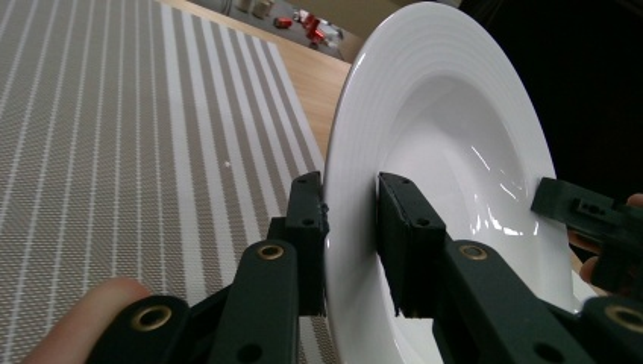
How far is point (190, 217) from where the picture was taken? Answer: That's 22.7 cm.
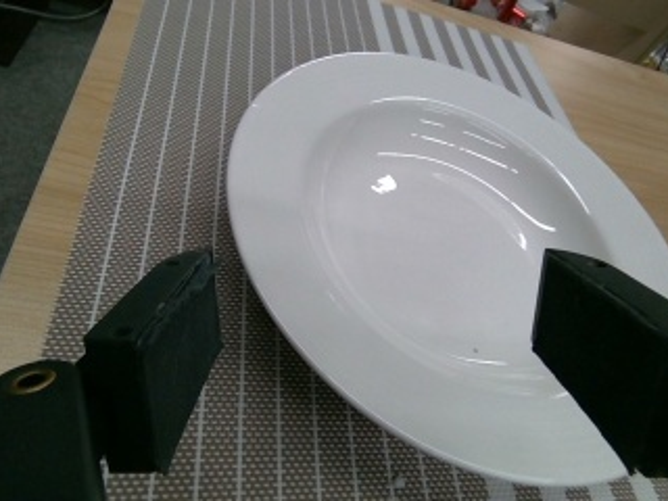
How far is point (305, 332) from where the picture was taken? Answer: That's 13.4 cm.
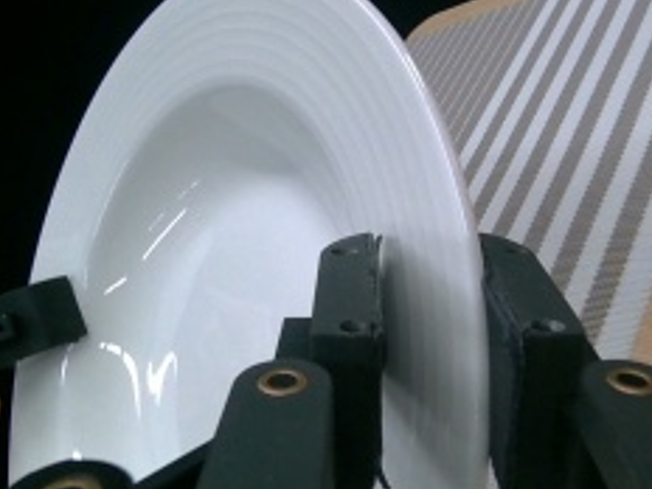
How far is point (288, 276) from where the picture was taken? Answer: That's 17.2 cm.
